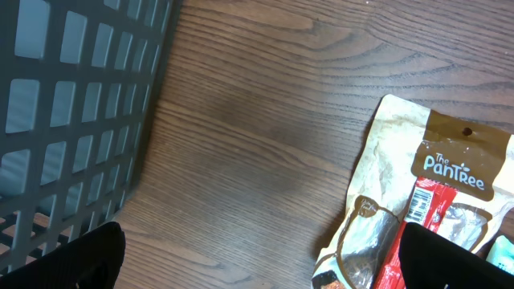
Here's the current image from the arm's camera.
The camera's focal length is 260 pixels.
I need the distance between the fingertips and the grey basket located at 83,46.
~13.4 centimetres.
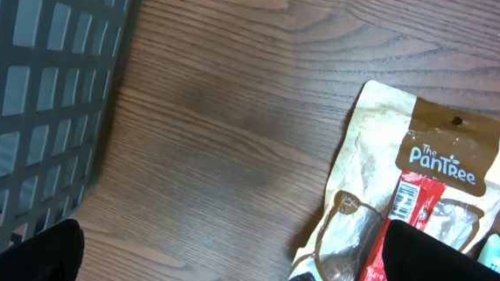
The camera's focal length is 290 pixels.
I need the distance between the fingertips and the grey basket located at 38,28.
~13.4 centimetres.
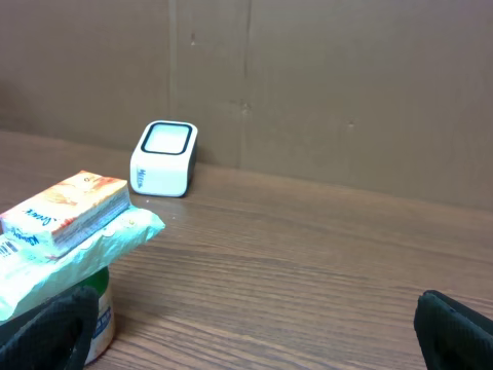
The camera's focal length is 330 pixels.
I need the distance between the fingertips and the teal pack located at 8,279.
~19.2 centimetres.
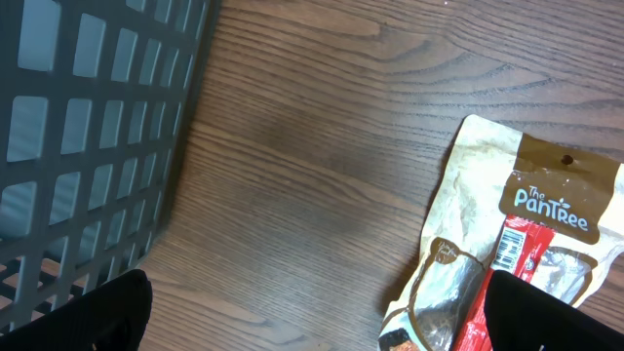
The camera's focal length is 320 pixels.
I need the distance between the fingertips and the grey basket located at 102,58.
~13.4 centimetres.
